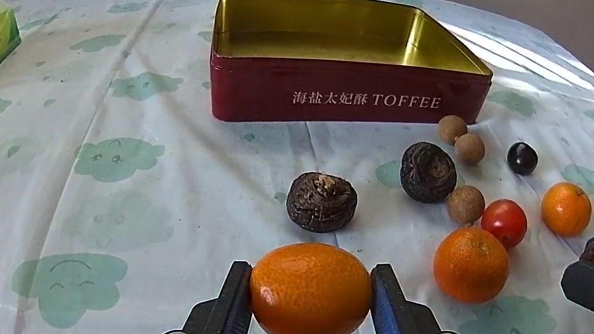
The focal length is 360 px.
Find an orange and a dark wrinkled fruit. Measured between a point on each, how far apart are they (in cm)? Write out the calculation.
Orange: pixel (309, 293), depth: about 10.0 cm
Dark wrinkled fruit: pixel (319, 202), depth: about 18.8 cm
Difference across the image: about 2.1 cm
Depth difference = 18.8 - 10.0 = 8.8 cm
Distance = sqrt(difference across the image^2 + depth difference^2) = sqrt(2.1^2 + 8.8^2) = 9.0 cm
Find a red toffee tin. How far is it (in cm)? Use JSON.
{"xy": [355, 65], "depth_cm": 24.5}
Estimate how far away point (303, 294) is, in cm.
10.0
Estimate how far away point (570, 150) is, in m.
0.306
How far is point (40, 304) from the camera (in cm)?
13.7
